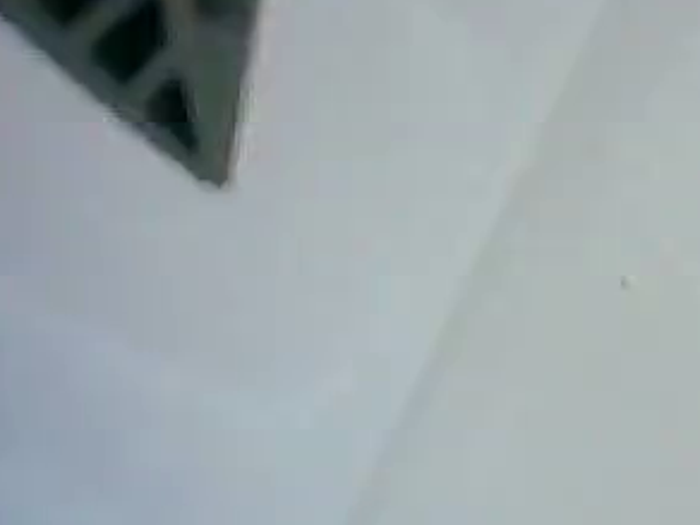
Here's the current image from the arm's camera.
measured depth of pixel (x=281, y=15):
26.8 cm
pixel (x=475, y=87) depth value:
26.2 cm
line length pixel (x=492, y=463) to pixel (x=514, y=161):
7.3 cm
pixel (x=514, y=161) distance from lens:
26.0 cm
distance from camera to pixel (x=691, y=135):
25.5 cm
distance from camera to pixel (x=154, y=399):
27.0 cm
